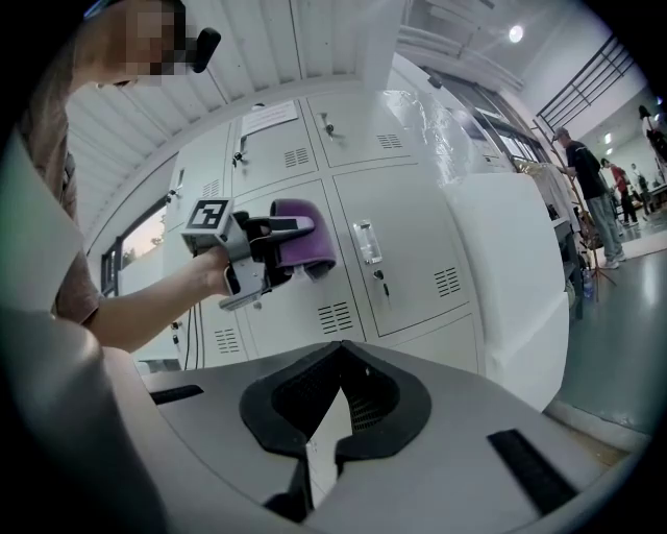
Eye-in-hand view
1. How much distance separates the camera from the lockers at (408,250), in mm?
355
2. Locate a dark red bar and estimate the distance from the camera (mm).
No dark red bar in this image.
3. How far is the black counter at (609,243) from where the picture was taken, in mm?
Can't see any black counter.
